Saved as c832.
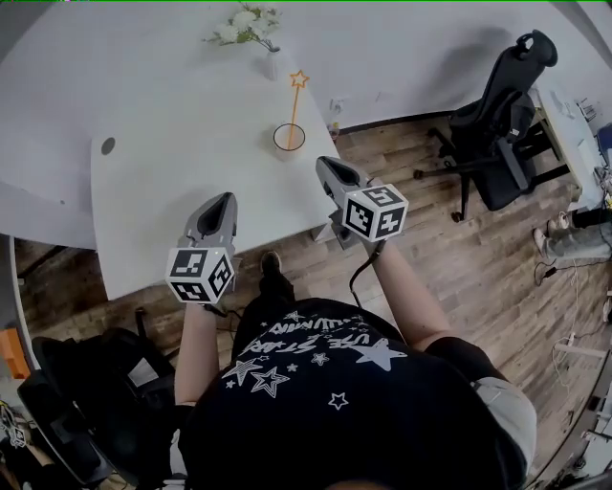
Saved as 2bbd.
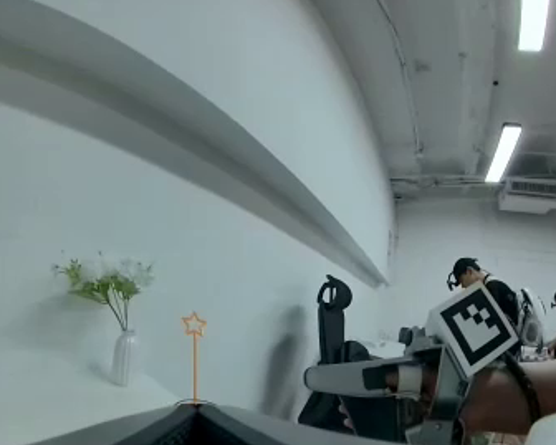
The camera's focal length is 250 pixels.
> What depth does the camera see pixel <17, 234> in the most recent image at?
31.3cm.
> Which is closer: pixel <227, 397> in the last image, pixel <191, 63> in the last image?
Pixel <191, 63> in the last image.
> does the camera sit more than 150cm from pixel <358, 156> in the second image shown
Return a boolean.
True
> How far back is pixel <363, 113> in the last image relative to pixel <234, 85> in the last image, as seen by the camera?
181.0cm.
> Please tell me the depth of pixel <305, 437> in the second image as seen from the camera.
7.0cm.
